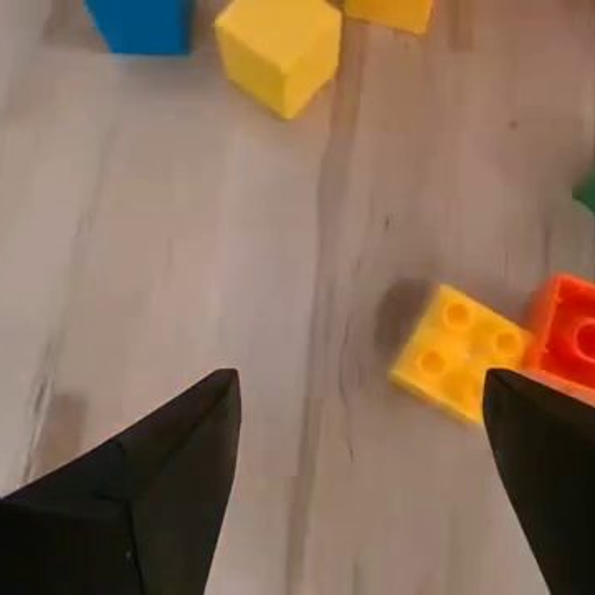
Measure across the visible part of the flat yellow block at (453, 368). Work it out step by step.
Real size ~ 3.3 cm
Endpoints: (433, 404), (488, 307)
Size in pixels = sqrt((488 - 433)**2 + (404 - 307)**2) = 112 px
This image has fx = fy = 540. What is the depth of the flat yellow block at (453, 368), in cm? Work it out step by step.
Depth = focal length * real size / size in pixels = 540 * 3.3 / 112 = 15.9 cm
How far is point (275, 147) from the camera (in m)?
0.19
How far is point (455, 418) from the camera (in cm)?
17.3
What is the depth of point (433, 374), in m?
0.16
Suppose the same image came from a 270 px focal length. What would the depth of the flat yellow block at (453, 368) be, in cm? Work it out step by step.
Depth = focal length * real size / size in pixels = 270 * 3.3 / 112 = 8.0 cm
